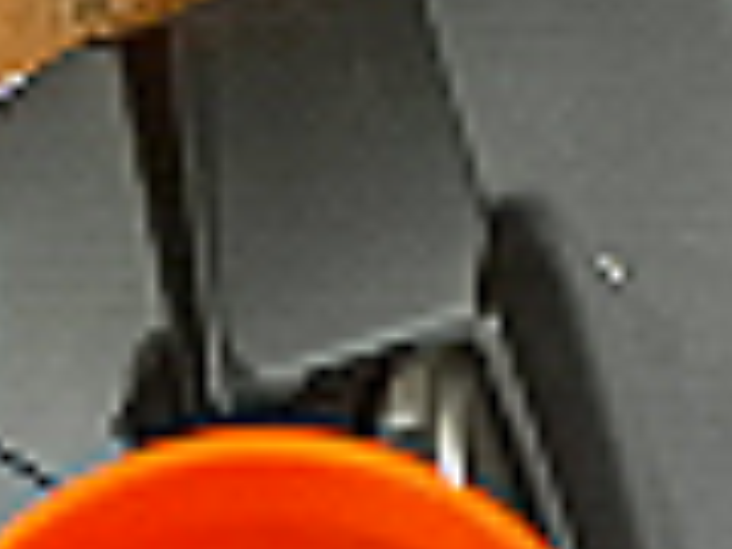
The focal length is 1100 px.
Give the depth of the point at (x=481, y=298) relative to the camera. 46.2 cm
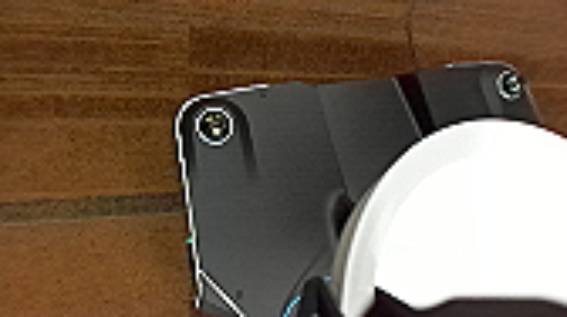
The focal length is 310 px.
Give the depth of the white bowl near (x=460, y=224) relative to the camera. 13.9 cm
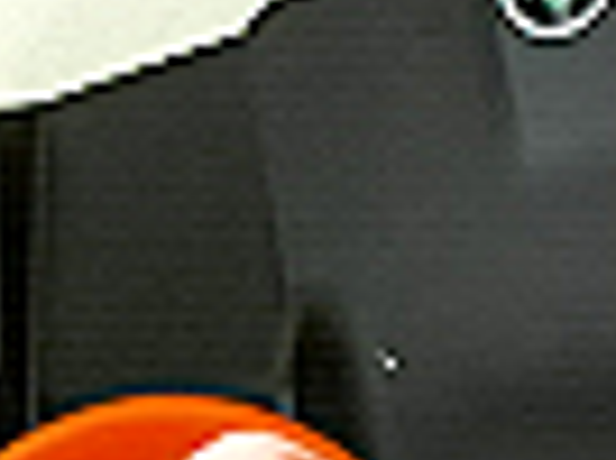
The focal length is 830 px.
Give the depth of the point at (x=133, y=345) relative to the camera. 51.1 cm
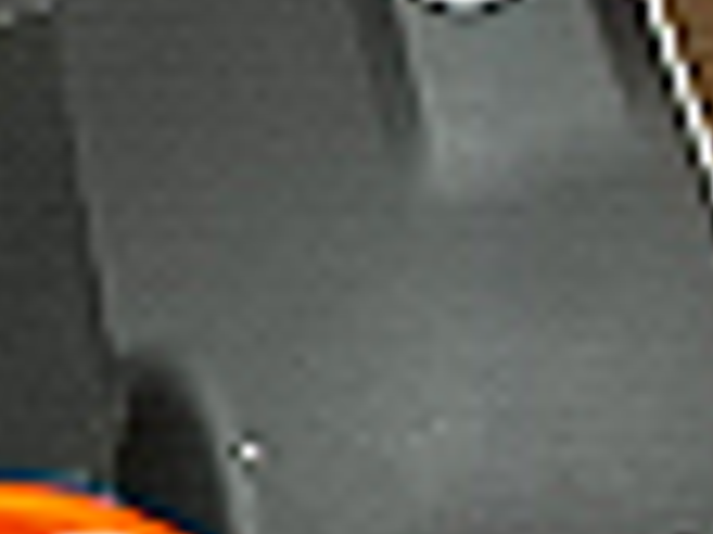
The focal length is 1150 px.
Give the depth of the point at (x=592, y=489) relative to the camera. 41.0 cm
